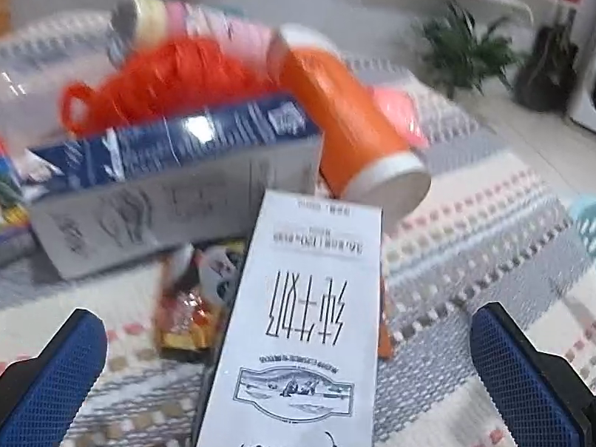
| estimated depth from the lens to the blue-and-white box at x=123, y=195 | 203 millimeters |
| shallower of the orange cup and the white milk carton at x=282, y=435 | The white milk carton |
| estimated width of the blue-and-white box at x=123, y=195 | 64 millimeters |
